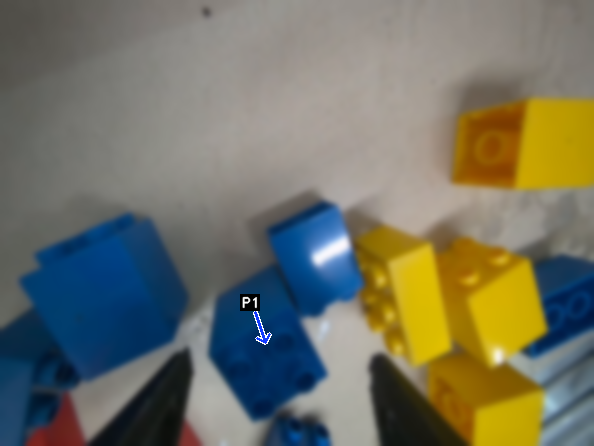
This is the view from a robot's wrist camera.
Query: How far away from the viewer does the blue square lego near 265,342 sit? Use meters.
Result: about 0.086 m
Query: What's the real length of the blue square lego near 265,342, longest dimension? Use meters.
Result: about 0.047 m
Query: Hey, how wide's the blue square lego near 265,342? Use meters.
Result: about 0.031 m
